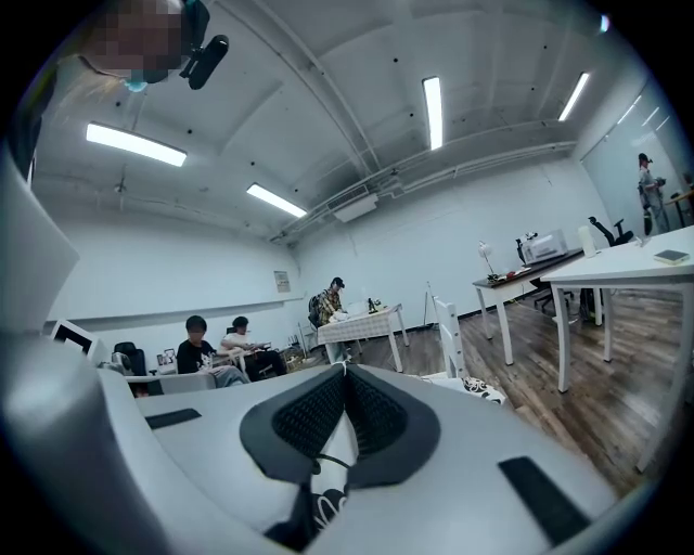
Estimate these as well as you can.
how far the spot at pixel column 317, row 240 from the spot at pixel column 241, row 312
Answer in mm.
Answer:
2630
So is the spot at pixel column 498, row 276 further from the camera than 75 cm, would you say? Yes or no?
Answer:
yes
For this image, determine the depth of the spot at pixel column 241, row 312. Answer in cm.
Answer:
280.6
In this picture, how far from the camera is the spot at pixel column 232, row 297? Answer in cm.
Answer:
268.2
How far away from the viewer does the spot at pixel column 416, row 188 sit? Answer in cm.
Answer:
295.5
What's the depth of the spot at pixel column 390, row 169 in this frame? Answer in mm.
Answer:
2900
